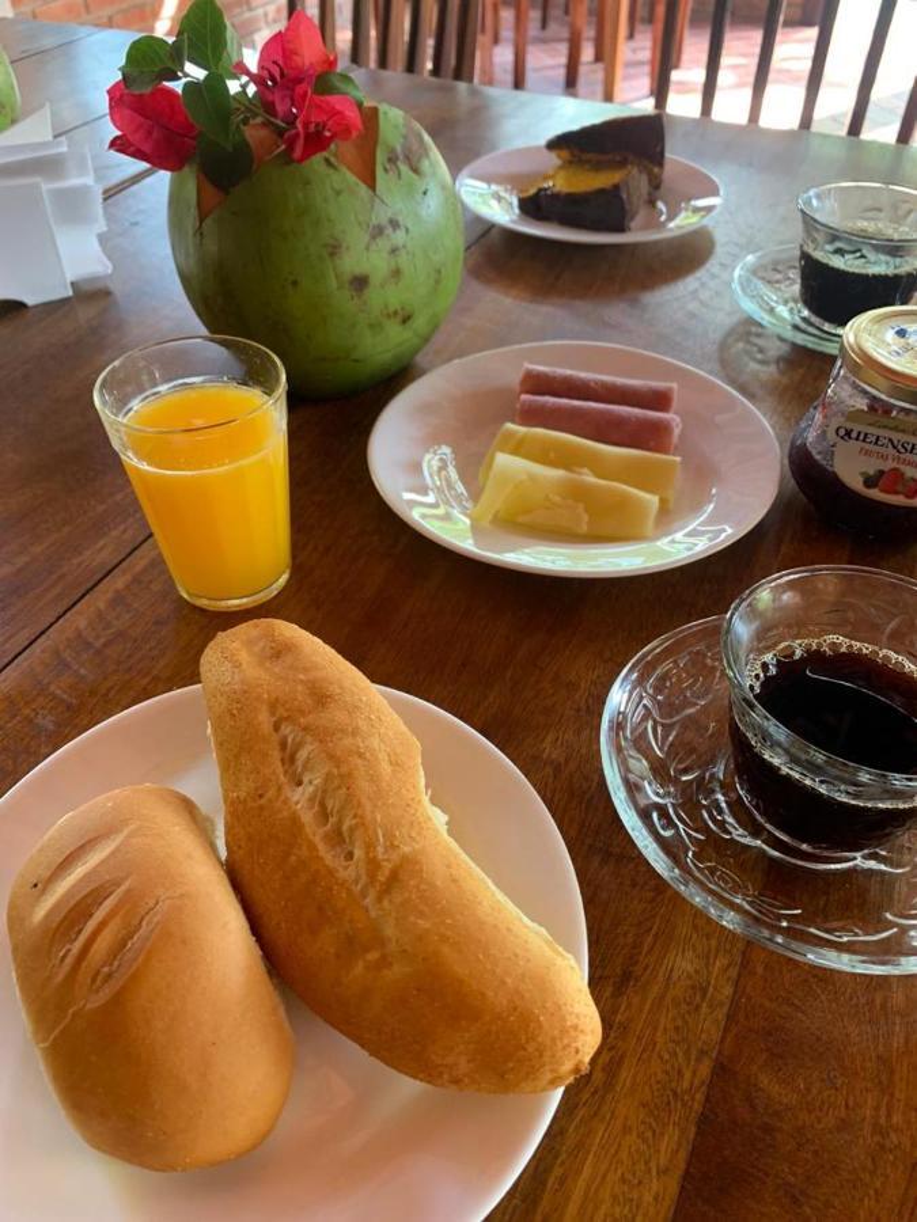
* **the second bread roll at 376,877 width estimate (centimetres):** 6.5
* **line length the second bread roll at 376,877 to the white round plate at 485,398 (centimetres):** 31.3
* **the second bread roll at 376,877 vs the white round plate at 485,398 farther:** white round plate
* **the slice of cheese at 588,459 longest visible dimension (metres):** 0.086
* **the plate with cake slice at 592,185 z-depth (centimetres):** 77.5
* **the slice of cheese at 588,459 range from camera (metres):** 0.575
